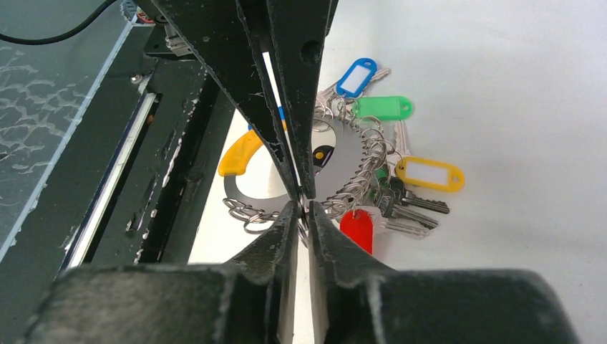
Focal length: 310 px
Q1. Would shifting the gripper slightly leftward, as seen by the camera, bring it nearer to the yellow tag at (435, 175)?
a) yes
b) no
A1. b

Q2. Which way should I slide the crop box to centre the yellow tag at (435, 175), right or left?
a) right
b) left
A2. a

